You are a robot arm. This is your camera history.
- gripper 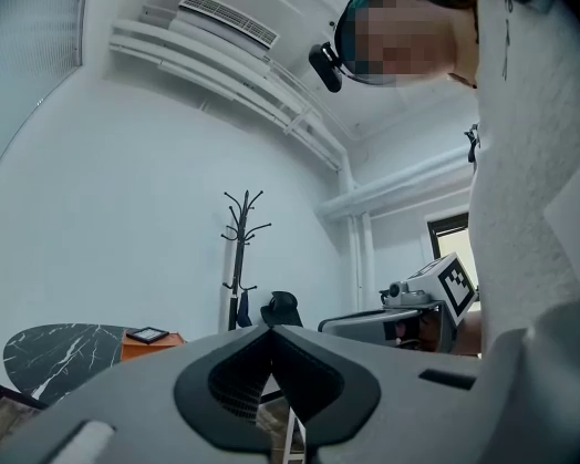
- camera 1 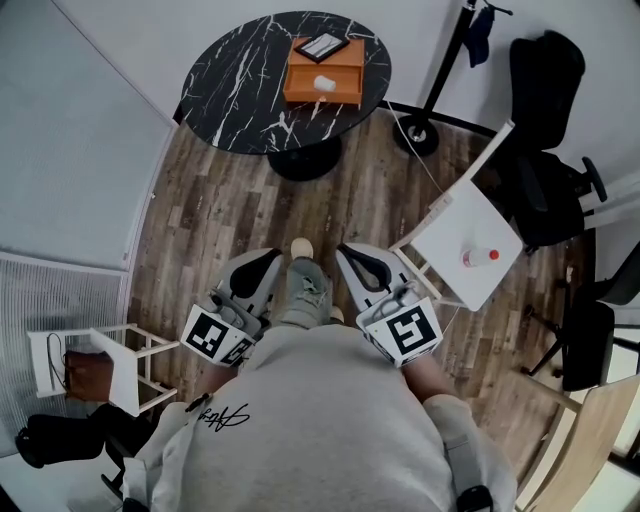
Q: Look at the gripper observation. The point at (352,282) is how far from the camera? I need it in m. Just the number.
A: 1.82
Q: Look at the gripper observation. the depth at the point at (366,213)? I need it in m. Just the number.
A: 2.01
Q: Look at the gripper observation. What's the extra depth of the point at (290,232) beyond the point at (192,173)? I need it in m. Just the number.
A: 0.57
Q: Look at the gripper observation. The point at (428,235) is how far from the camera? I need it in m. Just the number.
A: 1.59
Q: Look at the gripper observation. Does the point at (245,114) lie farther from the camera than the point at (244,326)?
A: Yes
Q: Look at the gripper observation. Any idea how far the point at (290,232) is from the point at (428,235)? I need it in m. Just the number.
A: 1.54
